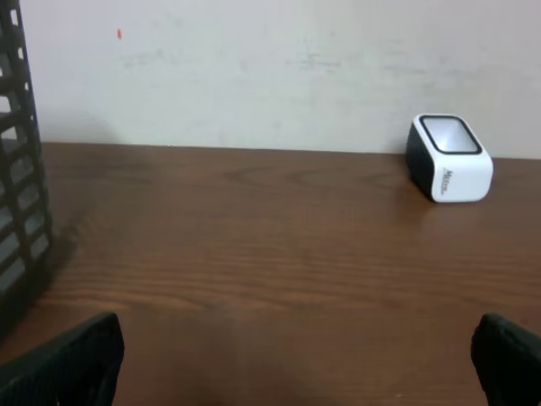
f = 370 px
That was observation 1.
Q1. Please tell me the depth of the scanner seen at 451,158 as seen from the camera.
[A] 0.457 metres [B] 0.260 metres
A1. [A]

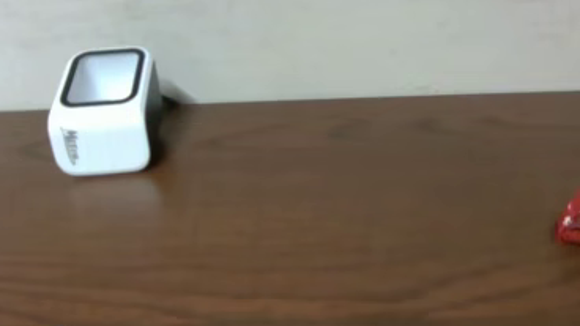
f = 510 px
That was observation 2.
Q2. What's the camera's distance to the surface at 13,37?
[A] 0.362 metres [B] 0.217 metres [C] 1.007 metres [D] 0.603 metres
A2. [D]

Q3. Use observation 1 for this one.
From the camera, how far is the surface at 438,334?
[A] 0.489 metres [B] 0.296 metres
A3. [B]

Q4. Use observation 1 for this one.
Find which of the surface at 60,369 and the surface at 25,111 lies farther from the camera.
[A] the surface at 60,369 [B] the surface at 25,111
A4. [B]

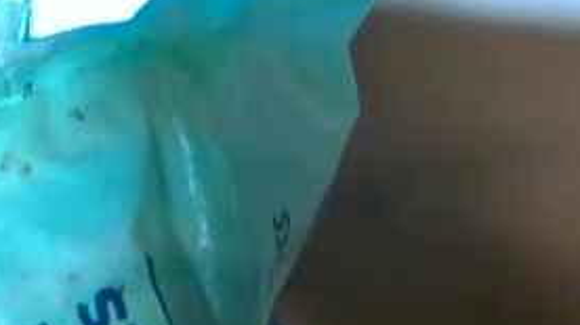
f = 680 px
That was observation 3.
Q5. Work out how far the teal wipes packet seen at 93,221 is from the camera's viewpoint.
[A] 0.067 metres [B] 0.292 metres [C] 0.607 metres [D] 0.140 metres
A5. [A]

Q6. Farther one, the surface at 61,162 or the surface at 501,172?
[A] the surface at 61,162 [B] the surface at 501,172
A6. [B]

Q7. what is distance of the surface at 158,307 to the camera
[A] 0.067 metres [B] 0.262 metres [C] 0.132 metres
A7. [A]

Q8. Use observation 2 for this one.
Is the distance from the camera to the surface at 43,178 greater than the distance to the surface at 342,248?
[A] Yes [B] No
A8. [A]

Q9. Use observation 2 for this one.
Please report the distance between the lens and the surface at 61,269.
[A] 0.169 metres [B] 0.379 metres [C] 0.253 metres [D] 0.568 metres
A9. [B]

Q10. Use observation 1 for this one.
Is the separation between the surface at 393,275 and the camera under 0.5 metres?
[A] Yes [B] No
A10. [A]

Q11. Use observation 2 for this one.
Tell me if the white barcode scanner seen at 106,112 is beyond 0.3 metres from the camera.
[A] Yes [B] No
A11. [A]

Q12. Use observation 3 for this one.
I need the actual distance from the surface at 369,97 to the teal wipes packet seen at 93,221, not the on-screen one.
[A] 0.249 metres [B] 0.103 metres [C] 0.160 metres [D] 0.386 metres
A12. [A]

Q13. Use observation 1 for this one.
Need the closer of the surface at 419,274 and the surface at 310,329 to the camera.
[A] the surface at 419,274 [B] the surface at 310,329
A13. [B]

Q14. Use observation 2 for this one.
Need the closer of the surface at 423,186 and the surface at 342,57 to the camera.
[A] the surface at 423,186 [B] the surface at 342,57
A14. [A]

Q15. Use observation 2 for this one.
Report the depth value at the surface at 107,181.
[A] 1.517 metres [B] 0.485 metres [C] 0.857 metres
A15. [B]

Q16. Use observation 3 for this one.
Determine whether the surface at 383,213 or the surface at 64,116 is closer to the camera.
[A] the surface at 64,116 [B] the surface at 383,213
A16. [A]

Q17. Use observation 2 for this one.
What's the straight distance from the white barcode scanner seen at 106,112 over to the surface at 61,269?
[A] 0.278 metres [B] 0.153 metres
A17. [B]

